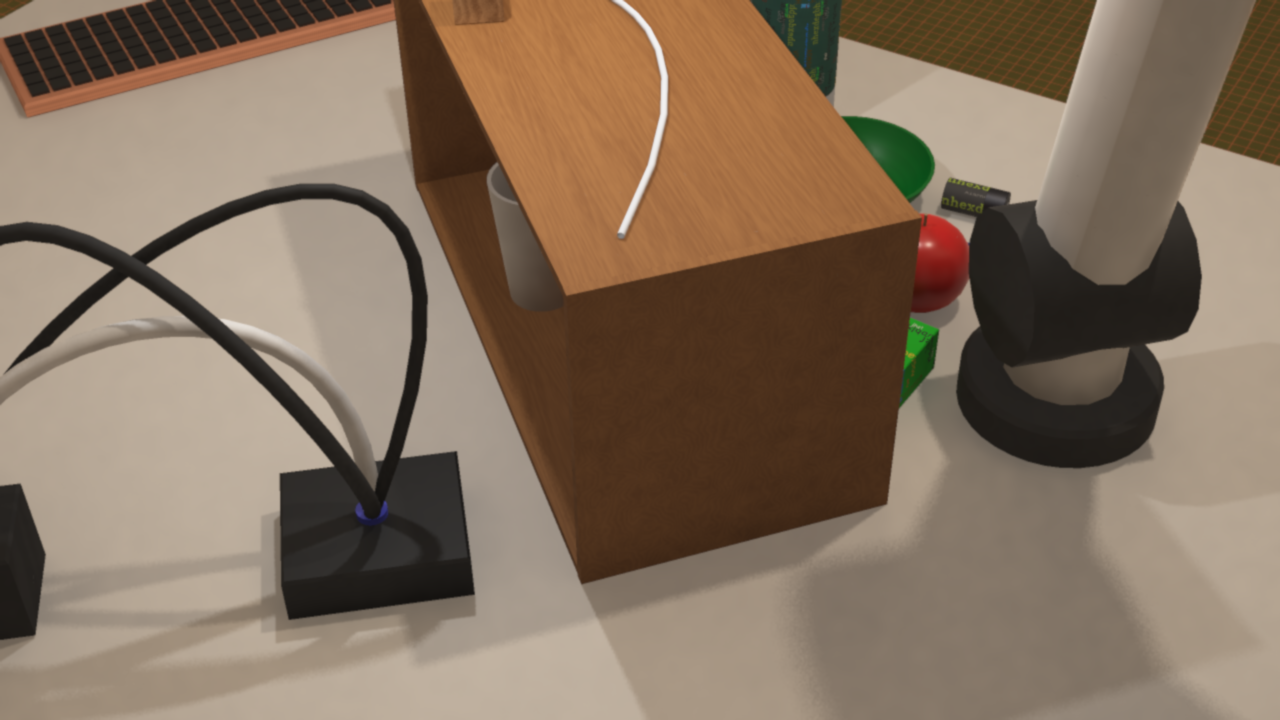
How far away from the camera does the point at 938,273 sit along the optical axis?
4.030 ft

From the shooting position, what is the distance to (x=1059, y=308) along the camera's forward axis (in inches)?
42.01

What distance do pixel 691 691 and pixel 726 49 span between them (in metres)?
0.415

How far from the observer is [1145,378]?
45.81 inches

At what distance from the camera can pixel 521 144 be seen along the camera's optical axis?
3.385 feet

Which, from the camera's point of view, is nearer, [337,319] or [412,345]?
[412,345]

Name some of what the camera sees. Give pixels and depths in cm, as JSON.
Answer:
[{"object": "battery", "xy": [971, 197], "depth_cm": 134.9}]

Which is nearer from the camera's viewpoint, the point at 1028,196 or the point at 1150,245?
the point at 1150,245

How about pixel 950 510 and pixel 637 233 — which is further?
pixel 950 510

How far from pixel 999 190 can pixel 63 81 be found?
0.820m

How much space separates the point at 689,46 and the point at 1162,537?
0.445 meters

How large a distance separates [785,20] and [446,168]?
302 millimetres

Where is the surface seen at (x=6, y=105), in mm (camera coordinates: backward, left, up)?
(-1507, 563, 226)

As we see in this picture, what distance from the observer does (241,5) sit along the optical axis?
5.260ft

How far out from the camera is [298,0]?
160.9 cm

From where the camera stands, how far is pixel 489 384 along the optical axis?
47.99 inches

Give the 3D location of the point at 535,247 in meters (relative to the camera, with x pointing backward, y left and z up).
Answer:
(-1.221, 0.075, 0.081)

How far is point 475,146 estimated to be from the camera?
1.392 m
